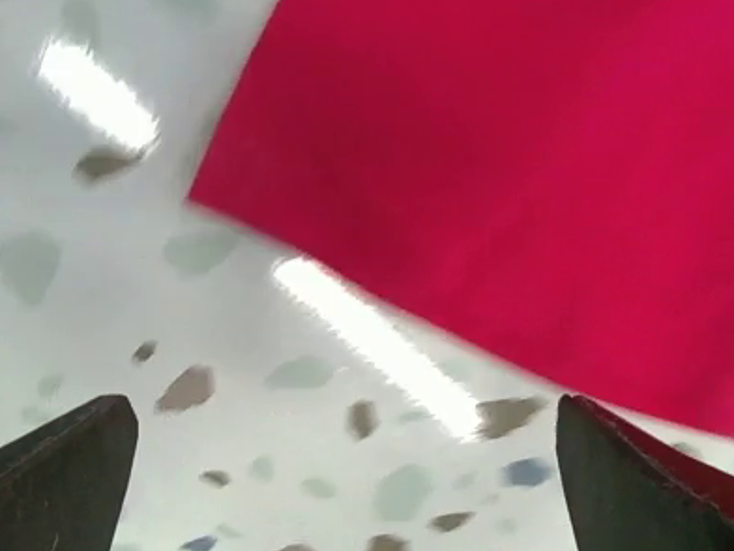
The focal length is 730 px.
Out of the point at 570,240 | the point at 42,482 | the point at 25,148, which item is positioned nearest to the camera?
the point at 42,482

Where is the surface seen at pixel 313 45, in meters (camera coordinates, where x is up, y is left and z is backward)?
(0.060, 0.014, -0.193)

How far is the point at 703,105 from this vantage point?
0.674ft

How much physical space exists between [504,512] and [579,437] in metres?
0.132

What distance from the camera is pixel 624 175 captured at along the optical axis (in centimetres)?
21.2

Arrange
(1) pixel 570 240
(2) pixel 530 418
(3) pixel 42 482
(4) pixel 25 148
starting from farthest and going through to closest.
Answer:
(2) pixel 530 418
(1) pixel 570 240
(4) pixel 25 148
(3) pixel 42 482

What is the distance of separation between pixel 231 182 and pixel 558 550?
0.174 m

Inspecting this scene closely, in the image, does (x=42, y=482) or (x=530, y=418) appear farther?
(x=530, y=418)

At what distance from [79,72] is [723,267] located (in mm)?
194

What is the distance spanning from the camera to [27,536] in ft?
0.338

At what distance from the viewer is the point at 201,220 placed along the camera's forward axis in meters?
0.207

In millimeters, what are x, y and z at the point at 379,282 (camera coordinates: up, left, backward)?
(-2, -4, -218)

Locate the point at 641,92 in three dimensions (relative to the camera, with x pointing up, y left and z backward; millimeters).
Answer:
(51, -77, -204)

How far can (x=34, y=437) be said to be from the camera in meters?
0.118

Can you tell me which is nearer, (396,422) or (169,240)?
(169,240)

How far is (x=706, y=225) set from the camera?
0.218m

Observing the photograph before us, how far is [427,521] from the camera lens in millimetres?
250

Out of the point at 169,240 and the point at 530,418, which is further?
the point at 530,418

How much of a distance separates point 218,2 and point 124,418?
107 millimetres

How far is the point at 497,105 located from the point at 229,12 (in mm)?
75

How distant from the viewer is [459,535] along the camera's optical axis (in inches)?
9.97

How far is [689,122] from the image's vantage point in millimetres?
207

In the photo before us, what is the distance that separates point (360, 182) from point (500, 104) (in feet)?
0.146
